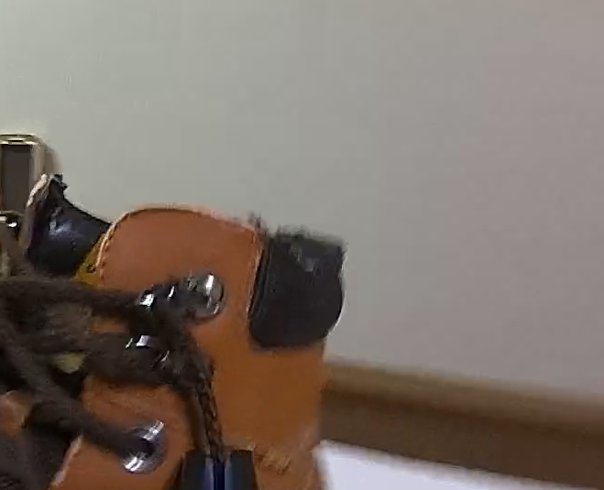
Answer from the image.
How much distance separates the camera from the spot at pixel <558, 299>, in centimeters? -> ~174 cm
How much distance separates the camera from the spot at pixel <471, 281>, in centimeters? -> ~181 cm
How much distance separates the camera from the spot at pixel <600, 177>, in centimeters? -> ~163 cm
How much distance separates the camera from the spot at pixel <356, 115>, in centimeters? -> ~178 cm
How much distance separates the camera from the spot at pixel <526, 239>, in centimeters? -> ~173 cm
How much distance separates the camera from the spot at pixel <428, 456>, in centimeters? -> ~161 cm
